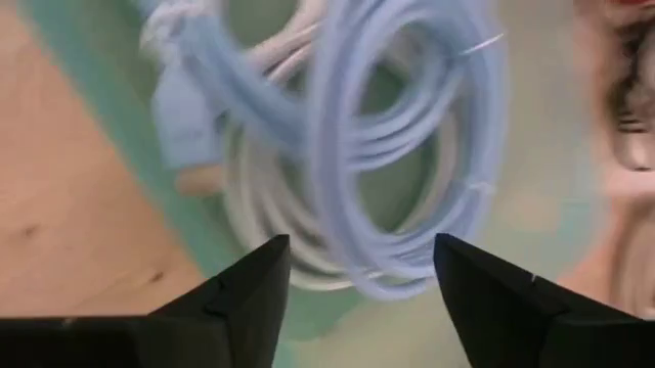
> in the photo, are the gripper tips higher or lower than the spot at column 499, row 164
Lower
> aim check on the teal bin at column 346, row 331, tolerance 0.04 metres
No
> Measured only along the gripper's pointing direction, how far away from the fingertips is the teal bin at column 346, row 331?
6.1 centimetres
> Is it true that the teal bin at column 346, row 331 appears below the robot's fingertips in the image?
Yes
